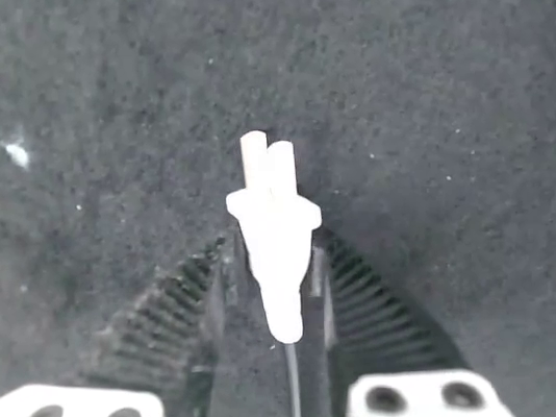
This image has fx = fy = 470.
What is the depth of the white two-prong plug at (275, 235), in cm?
11.4
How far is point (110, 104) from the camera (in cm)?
10.7
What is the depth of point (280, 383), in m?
0.138
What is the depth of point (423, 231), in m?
0.122
